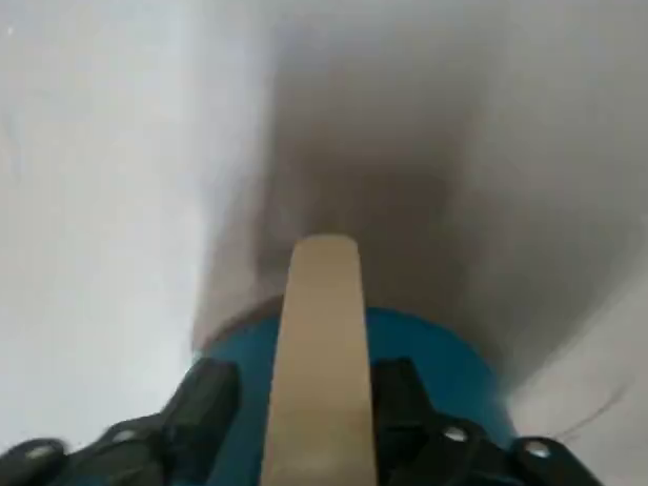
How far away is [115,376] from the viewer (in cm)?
29.6

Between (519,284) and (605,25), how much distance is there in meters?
0.136

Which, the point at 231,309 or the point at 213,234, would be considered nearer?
the point at 213,234

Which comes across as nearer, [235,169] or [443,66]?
[443,66]

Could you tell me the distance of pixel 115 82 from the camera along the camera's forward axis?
7.02 inches

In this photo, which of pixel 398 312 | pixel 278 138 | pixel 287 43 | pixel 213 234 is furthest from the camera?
pixel 398 312

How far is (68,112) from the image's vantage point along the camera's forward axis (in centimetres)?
18.6

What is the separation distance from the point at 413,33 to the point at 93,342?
0.886ft

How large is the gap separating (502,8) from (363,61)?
5.7 centimetres

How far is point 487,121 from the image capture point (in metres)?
0.184

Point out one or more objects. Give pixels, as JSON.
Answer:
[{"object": "pale handle", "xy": [323, 304]}]

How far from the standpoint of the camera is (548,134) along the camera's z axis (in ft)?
0.610

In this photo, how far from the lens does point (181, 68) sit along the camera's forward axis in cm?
17.4

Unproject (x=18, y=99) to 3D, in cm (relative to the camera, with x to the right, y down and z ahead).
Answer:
(-13.7, -6.4, 18.4)

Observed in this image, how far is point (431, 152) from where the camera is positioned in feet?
0.632

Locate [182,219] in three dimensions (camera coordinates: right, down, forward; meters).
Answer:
(-0.075, -0.013, 0.218)

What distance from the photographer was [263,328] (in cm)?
22.6
